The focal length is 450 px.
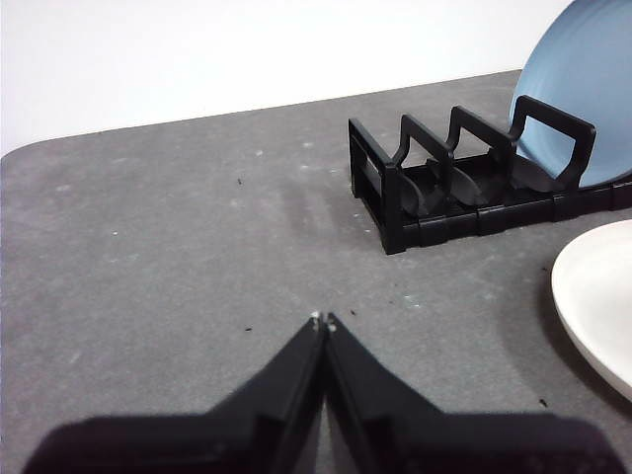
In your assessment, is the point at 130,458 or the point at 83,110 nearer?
the point at 130,458

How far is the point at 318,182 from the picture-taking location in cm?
49.5

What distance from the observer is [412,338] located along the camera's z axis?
29.0cm

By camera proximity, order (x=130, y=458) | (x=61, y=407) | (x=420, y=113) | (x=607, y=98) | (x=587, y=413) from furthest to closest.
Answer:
(x=420, y=113) → (x=607, y=98) → (x=61, y=407) → (x=587, y=413) → (x=130, y=458)

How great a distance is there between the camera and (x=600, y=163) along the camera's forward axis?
15.21 inches

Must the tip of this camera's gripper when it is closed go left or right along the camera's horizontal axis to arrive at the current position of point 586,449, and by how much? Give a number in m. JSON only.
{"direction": "right", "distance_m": 0.030}

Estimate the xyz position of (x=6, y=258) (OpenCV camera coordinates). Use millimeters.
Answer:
(-292, 19, 415)

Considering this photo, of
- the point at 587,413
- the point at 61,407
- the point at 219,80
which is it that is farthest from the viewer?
the point at 219,80

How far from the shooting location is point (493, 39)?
783 millimetres

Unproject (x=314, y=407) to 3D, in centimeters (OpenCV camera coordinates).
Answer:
(-0.2, 4.0, 10.7)

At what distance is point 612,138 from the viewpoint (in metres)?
0.389

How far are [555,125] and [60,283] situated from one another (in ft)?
1.454

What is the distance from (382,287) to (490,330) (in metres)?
0.080

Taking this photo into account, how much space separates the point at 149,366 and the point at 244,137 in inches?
16.35

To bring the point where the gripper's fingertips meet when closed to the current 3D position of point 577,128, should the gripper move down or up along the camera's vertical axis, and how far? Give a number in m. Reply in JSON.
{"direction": "up", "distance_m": 0.116}

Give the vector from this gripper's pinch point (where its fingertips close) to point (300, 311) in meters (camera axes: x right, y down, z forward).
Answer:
(-0.016, 0.026, 0.187)

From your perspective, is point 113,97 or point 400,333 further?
point 113,97

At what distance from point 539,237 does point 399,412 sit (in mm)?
337

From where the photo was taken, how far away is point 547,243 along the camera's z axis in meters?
0.363

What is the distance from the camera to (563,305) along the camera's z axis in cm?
26.7

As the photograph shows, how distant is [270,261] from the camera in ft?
1.230

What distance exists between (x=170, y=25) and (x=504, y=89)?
0.524m

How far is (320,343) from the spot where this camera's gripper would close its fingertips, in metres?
0.023

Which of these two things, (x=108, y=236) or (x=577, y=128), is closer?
(x=577, y=128)

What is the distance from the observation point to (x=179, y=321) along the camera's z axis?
0.322 m

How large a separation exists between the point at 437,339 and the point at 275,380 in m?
0.216

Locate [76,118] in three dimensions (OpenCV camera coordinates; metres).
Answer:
(-0.386, -0.187, 0.705)
